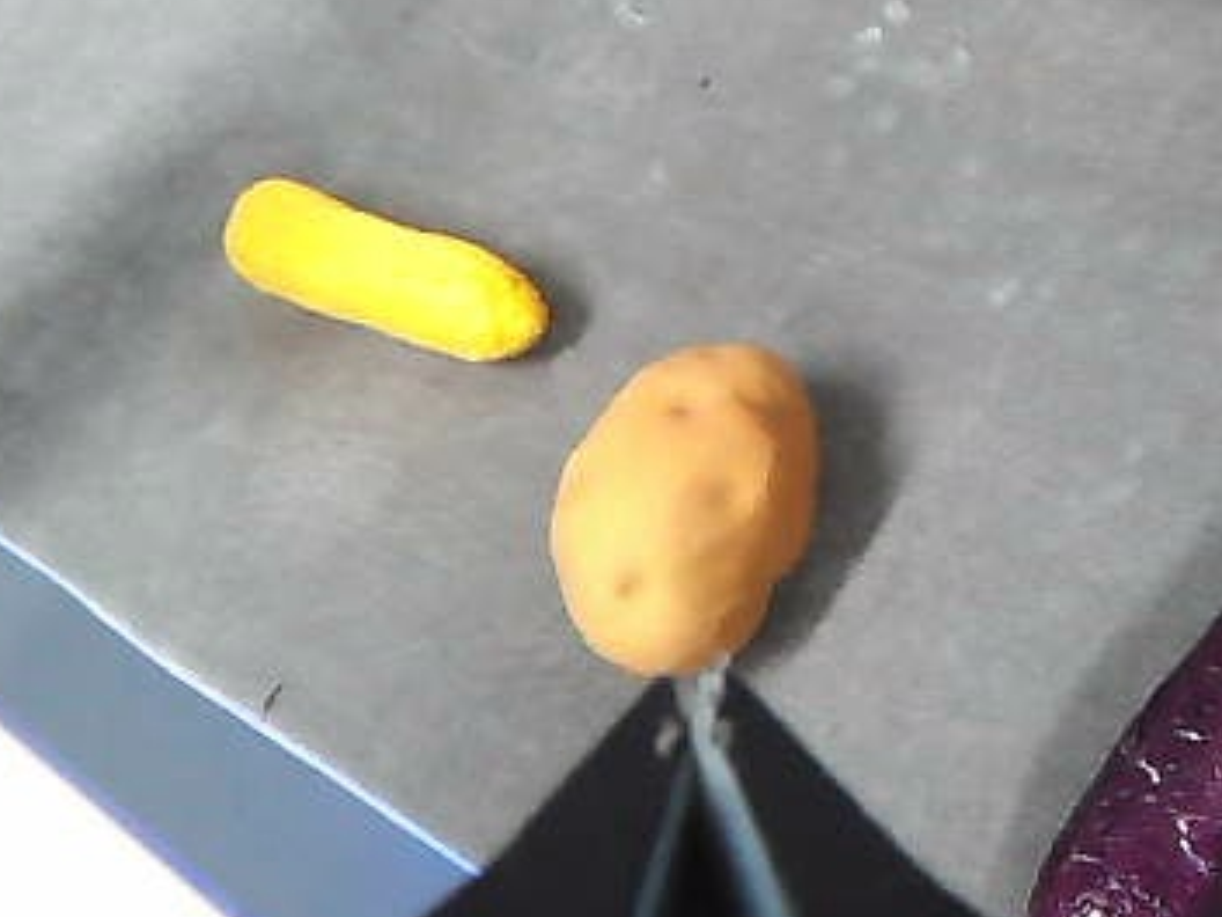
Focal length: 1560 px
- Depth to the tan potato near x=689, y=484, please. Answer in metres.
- 0.392 metres
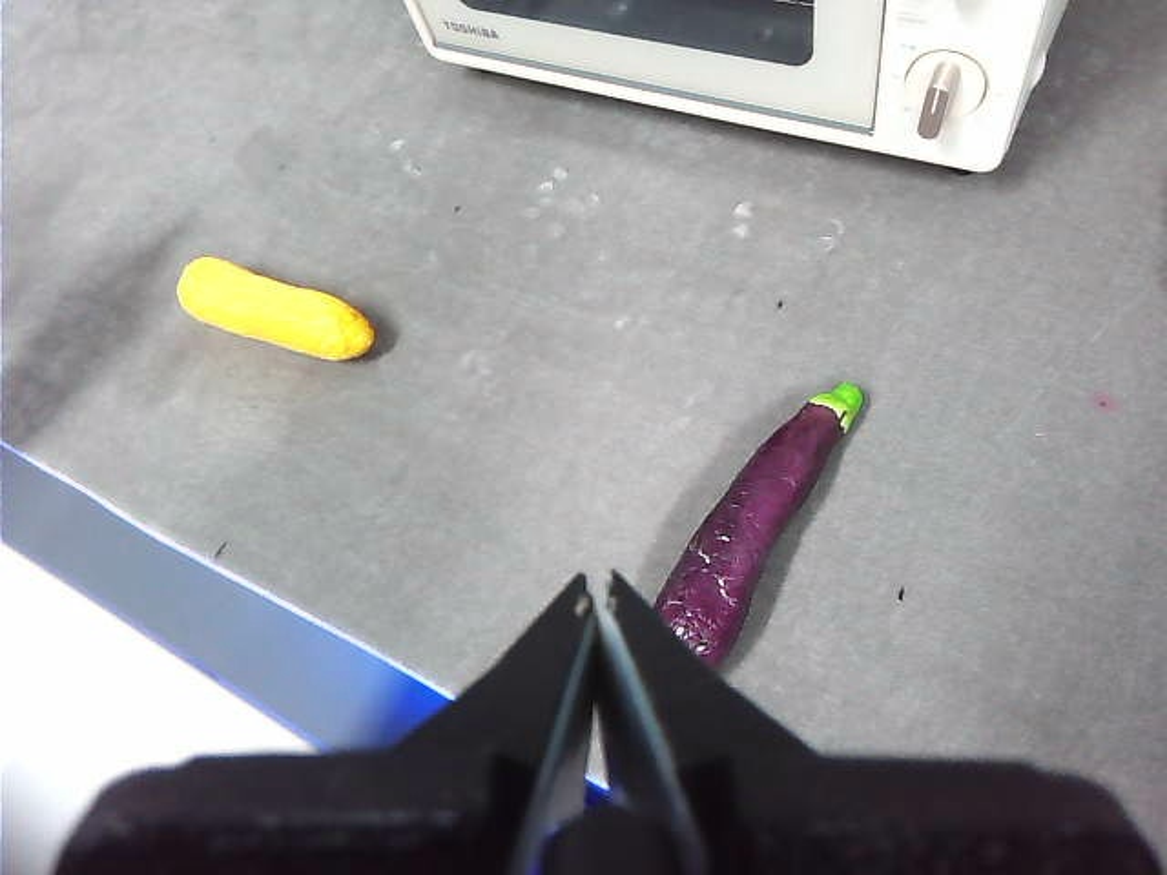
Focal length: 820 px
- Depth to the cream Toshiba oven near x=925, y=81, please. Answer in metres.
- 0.383 metres
